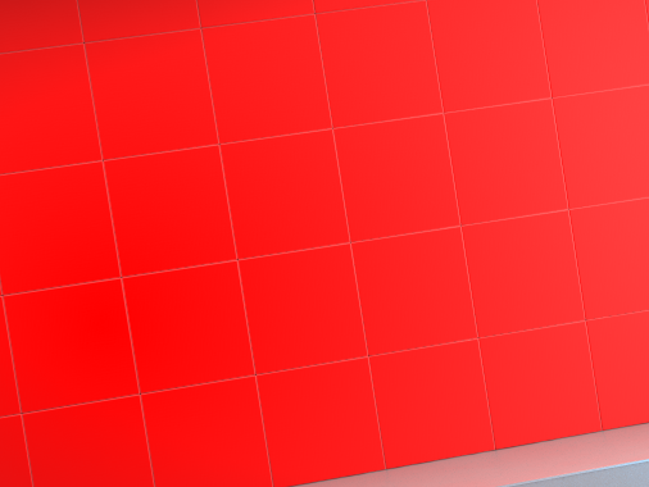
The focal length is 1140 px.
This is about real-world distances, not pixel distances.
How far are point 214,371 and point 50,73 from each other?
4.69 ft

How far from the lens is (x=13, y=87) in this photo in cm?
473

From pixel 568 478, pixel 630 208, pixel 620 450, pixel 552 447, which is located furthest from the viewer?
pixel 630 208

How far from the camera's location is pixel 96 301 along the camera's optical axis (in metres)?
4.73

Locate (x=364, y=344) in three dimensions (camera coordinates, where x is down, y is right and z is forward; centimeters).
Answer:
(44, 17, 494)

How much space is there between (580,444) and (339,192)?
1.48m

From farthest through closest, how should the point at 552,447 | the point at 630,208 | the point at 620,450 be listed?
the point at 630,208 > the point at 552,447 > the point at 620,450

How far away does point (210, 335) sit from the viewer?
481 centimetres

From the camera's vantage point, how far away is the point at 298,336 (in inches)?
192

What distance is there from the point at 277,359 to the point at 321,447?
427 millimetres

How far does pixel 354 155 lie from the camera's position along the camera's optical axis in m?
4.99

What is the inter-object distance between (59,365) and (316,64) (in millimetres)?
1695

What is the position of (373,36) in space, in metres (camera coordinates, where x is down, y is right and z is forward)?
(-0.90, 0.21, 5.04)

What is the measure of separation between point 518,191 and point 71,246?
1.97 meters

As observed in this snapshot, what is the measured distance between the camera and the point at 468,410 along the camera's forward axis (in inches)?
197

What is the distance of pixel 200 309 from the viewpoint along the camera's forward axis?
4.82 meters

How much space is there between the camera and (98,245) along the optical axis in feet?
15.6

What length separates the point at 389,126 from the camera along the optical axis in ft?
16.5

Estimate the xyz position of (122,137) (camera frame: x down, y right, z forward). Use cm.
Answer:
(-45, -85, 480)

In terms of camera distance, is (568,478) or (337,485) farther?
(337,485)

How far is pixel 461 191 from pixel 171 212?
127cm

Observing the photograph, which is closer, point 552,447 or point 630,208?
point 552,447
